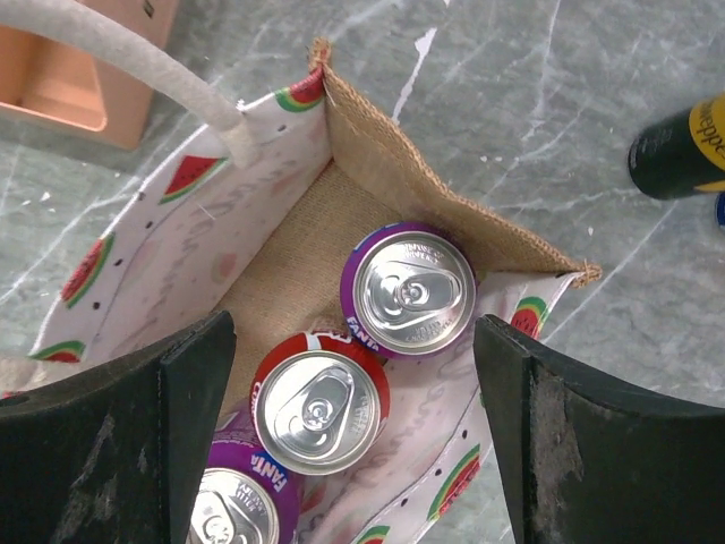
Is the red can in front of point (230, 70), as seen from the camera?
Yes
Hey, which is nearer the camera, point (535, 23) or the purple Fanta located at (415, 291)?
purple Fanta located at (415, 291)
